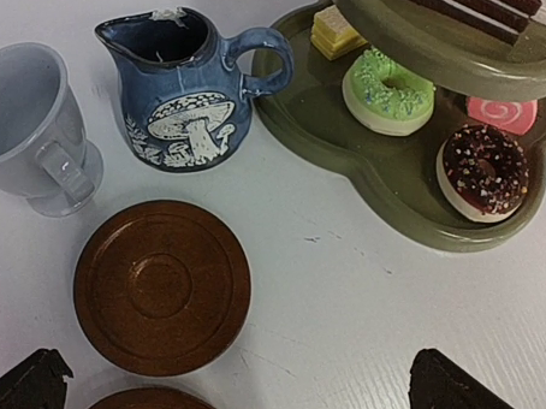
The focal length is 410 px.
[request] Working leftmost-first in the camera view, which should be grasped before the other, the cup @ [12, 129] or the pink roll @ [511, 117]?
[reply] the cup
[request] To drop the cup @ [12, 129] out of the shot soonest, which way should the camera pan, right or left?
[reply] right
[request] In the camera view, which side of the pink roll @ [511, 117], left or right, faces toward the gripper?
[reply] left
